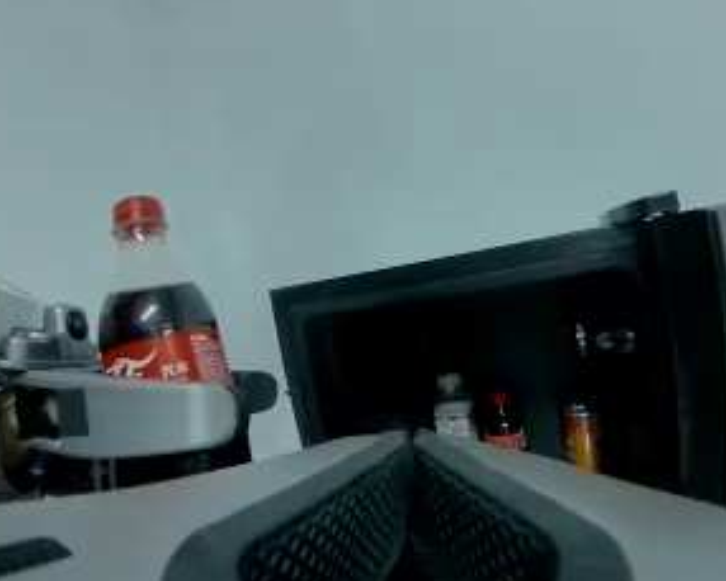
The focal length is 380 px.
Tell me how far into the scene pixel (531, 1) sits, measured from the camera. [millimeters] Answer: 565 millimeters or so.
is pixel (709, 384) nearer to camera compared to pixel (437, 252)
Answer yes or no. Answer: Yes.
Length of the straight line joining pixel (437, 252) and pixel (709, 19)? [millimeters] Answer: Around 704 millimeters.
